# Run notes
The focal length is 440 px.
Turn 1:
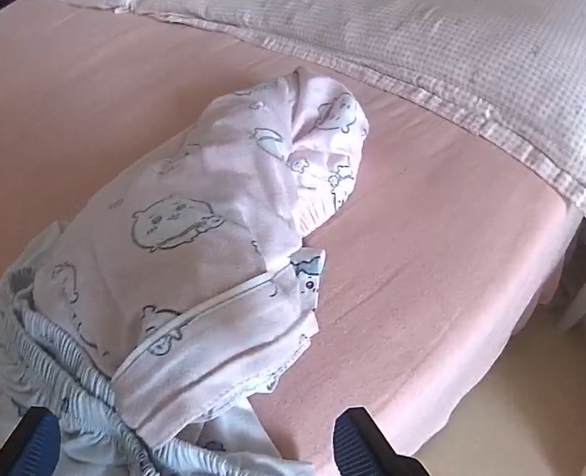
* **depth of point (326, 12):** 40 cm
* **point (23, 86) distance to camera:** 51 cm
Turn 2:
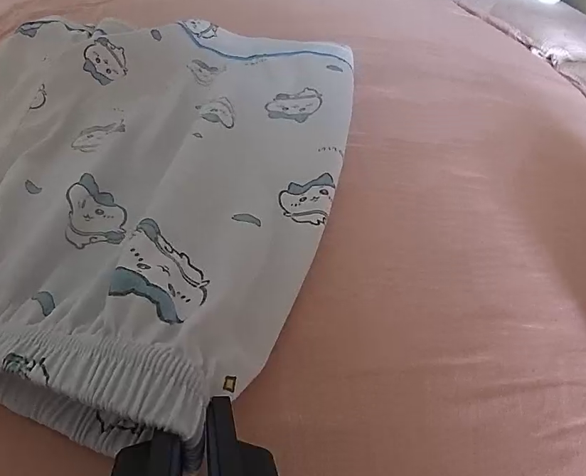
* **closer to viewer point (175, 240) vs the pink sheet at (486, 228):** point (175, 240)
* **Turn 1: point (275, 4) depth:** 45 cm
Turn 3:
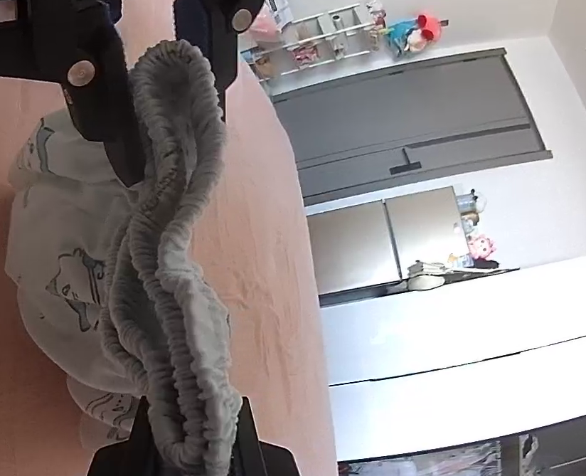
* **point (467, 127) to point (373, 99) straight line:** 64 cm
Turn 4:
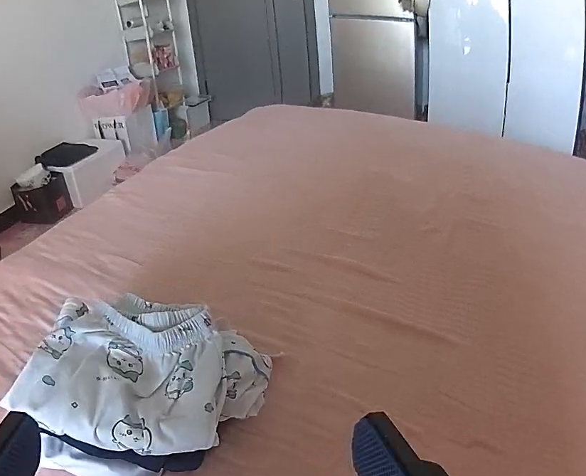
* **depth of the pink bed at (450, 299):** 60 cm
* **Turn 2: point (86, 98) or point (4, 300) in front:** point (4, 300)
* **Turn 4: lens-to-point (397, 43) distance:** 191 cm
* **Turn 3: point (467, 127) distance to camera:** 260 cm
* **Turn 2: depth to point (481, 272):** 20 cm
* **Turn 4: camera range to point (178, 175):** 99 cm
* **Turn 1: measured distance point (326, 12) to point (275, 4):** 7 cm
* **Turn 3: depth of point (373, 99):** 281 cm
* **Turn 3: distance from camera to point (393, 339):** 194 cm
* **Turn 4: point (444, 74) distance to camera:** 183 cm
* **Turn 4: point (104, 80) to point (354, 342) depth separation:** 164 cm
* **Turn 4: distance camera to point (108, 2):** 213 cm
